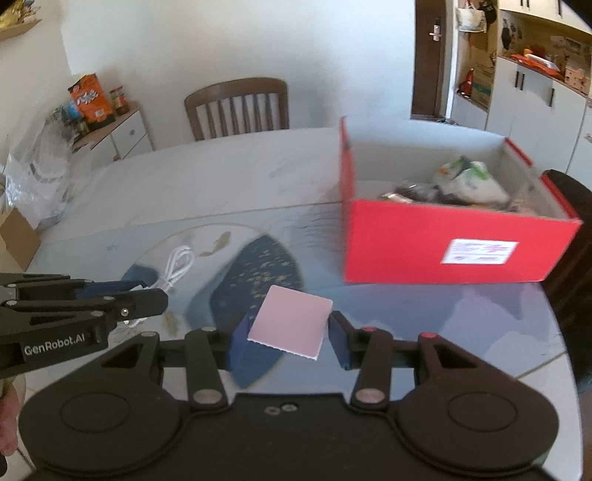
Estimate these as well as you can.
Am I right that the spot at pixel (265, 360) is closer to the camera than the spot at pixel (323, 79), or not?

Yes

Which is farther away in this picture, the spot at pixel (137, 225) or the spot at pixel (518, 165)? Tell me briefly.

The spot at pixel (137, 225), I'd say.

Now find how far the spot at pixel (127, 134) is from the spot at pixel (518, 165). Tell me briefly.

Somewhere around 129.0 centimetres.

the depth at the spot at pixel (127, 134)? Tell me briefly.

Maybe 95.4 centimetres.

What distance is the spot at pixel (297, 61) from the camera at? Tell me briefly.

97.4 centimetres, roughly.

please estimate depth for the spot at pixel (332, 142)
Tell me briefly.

Its depth is about 52.6 centimetres.

